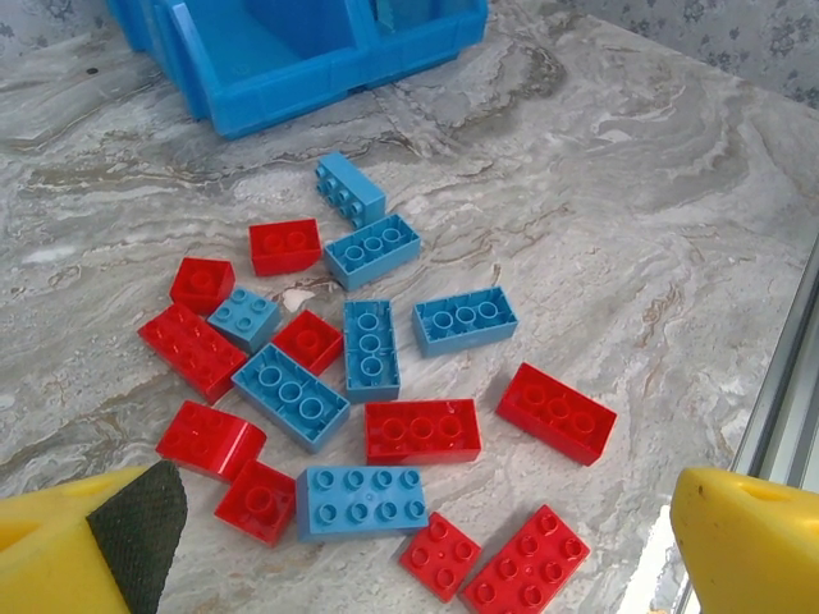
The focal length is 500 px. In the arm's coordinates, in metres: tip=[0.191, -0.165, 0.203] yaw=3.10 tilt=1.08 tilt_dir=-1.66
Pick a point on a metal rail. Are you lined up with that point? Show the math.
Metal rail: pixel (794, 385)
Where the gripper would land if lowered straight down: (391, 607)
Error right in the picture ≈ 0.283 m
Error up in the picture ≈ 0.138 m
Picture right, in the arm's axes = (cos(yaw), sin(yaw)) = (cos(3.10), sin(3.10)) = (-0.999, 0.042)
Picture up, in the arm's axes = (-sin(yaw), cos(yaw)) = (-0.042, -0.999)
Move = error right * picture right + error up * picture up = 0.283 * (-0.999, 0.042) + 0.138 * (-0.042, -0.999) = (-0.289, -0.126) m
New position = tip + move = (0.191, -0.165) + (-0.289, -0.126) = (-0.098, -0.291) m
Length of the move = sqrt((-0.289)^2 + (-0.126)^2) = 0.315 m
Lined up (within 0.02 m)? 0.315 >= 0.02, so no
